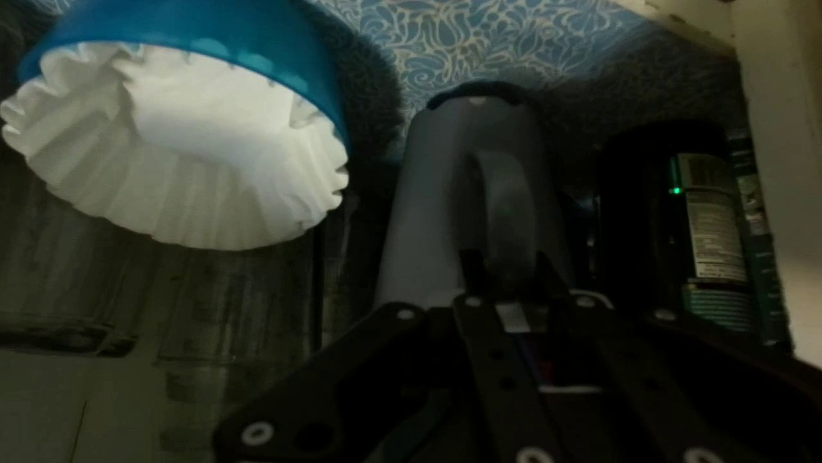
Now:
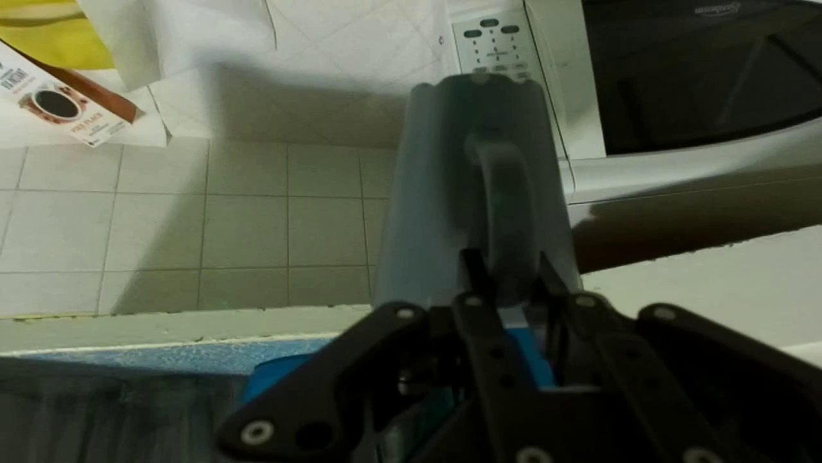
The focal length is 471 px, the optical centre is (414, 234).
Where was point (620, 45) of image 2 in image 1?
out of view
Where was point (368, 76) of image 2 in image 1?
out of view
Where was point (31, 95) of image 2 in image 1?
out of view
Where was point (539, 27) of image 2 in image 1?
out of view
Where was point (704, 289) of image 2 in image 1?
out of view
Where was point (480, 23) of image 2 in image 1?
out of view
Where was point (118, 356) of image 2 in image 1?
out of view
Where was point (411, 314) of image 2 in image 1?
on the gripper
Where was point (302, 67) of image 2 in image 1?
out of view
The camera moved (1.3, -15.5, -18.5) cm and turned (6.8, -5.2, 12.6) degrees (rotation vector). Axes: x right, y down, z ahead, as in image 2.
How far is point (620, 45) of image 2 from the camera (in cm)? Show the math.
In image 1: out of view, so can't triangulate
Depth by eye ≈ 46.4 cm
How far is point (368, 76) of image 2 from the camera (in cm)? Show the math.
In image 1: out of view, so can't triangulate
Depth by eye ≈ 62.1 cm
